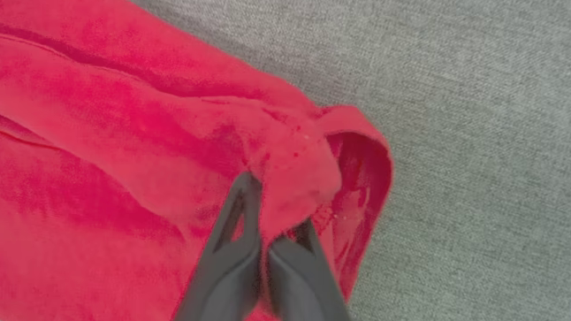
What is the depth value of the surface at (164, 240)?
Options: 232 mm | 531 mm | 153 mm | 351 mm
153 mm
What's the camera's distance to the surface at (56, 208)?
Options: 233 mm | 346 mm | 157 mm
157 mm
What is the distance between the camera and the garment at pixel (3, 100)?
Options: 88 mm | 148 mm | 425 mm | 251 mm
148 mm
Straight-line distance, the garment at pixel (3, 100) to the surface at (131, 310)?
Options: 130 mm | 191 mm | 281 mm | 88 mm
88 mm
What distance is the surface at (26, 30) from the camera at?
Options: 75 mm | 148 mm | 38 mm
148 mm
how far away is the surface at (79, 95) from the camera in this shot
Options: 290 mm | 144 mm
144 mm
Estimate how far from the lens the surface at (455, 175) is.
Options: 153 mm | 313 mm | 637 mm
153 mm
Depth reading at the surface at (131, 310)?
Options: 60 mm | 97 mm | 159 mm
159 mm
